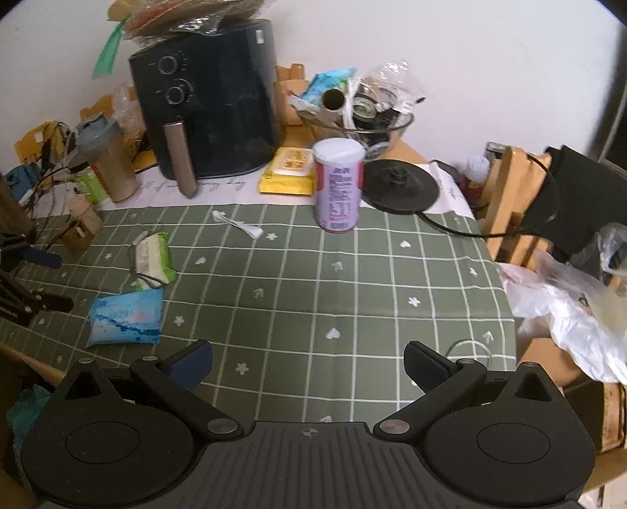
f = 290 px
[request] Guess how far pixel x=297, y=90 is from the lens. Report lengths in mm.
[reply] 611mm.
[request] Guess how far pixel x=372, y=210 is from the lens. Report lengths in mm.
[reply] 456mm.
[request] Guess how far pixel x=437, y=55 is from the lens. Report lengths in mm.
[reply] 541mm.
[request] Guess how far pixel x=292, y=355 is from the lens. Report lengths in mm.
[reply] 316mm.
